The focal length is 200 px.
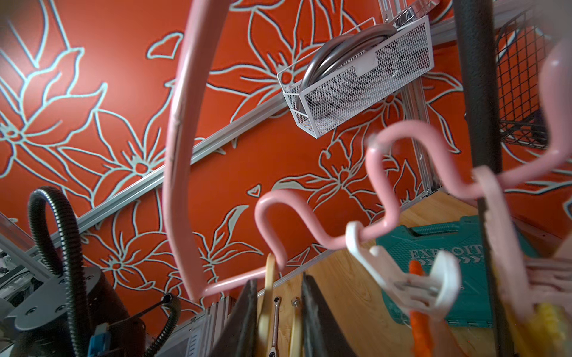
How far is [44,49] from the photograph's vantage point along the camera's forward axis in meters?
0.389

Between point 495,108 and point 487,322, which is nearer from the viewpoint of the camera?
point 495,108

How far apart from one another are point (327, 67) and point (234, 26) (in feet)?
0.796

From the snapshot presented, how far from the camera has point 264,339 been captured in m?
0.071

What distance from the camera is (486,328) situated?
1.051 ft

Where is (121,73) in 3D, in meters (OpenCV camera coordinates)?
(-0.335, -0.197, 0.422)

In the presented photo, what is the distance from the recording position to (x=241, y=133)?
0.474 metres

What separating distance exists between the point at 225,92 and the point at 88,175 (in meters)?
0.375

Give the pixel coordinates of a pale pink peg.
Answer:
(507, 247)

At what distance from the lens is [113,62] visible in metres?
0.414

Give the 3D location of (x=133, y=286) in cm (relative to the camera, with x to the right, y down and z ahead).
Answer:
(-43.3, 30.9, 58.9)

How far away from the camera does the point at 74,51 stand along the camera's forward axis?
1.303ft

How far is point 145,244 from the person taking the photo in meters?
0.555

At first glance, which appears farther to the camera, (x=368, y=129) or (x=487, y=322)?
(x=368, y=129)

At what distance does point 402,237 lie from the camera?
456mm

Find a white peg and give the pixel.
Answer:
[411,278]

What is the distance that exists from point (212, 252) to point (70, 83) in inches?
19.27

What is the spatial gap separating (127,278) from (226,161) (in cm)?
43.9

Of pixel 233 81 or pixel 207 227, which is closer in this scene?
pixel 233 81
